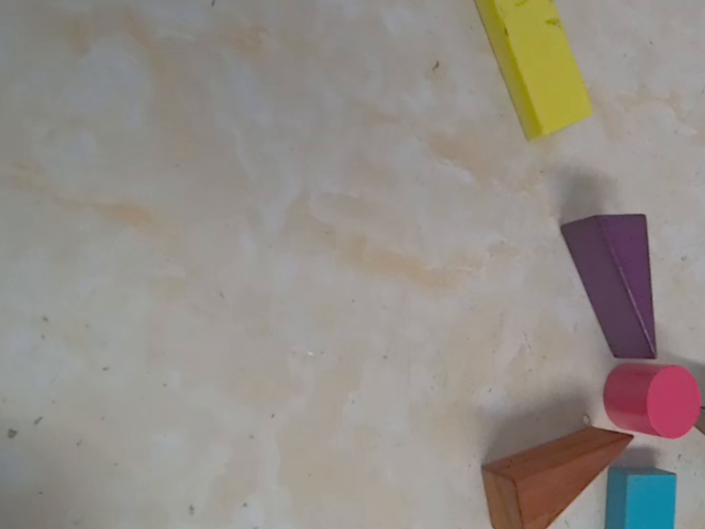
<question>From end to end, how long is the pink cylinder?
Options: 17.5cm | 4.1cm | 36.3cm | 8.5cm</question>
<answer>4.1cm</answer>
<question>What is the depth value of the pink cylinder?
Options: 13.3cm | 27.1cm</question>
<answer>27.1cm</answer>
